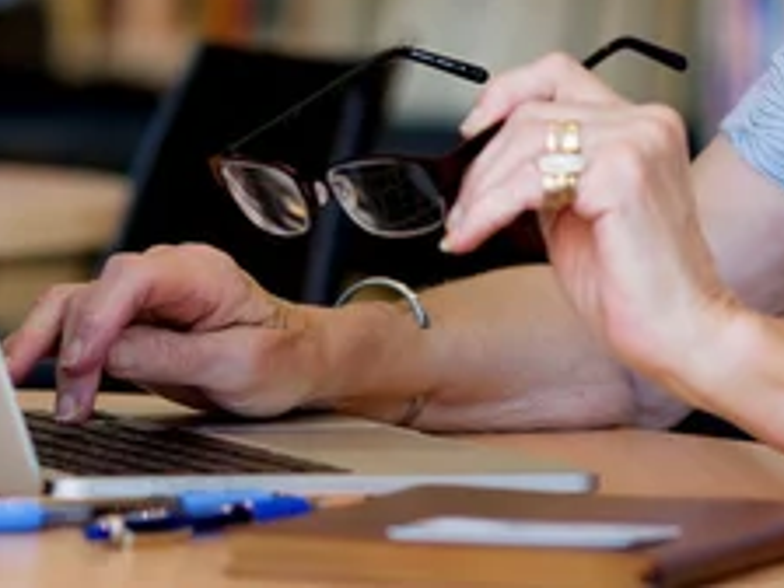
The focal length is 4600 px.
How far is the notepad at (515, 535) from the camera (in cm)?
149.0
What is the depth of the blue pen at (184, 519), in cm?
156.9
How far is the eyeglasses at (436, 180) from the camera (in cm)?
168.1
